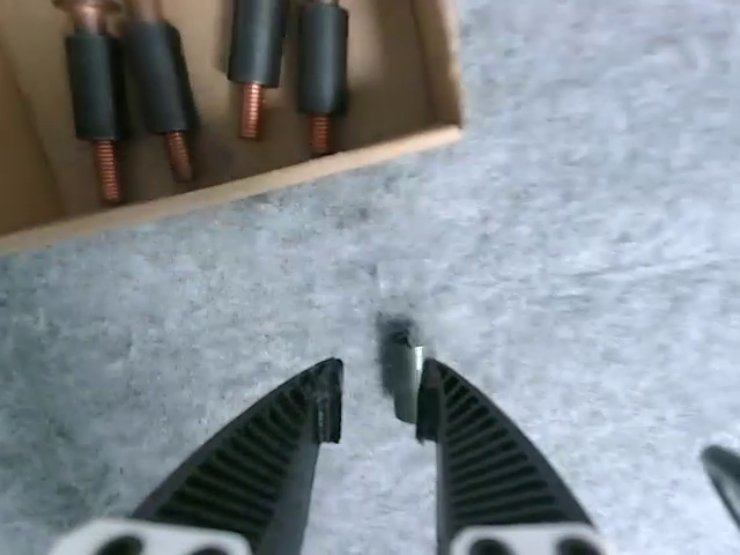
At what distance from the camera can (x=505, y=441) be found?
9.7cm

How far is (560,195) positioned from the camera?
199 millimetres

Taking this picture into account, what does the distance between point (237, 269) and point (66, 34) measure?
104mm

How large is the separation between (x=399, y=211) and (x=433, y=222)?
1.4 cm

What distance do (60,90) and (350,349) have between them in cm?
14.7

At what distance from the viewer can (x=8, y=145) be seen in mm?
181

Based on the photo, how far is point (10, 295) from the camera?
0.215 meters

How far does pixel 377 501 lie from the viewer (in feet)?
0.772

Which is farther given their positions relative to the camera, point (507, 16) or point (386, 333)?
point (386, 333)

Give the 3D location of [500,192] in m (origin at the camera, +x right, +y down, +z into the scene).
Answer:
(0.045, -0.033, 0.200)

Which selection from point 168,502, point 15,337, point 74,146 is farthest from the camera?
point 15,337

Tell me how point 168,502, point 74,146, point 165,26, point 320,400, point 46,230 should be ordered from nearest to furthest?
point 168,502 → point 320,400 → point 46,230 → point 165,26 → point 74,146

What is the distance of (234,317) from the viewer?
215mm

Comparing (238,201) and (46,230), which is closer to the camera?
(46,230)

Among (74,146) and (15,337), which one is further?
(15,337)

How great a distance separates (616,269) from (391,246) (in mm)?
89

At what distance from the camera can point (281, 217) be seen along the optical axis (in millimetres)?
204

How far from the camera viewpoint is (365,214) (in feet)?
0.667

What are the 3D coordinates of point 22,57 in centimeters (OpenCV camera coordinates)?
(-13.2, -8.1, 19.0)

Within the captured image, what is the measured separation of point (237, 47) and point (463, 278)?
0.382 feet

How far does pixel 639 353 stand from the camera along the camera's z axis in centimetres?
21.5

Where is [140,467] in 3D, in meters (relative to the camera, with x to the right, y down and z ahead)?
(-0.108, 0.084, 0.233)
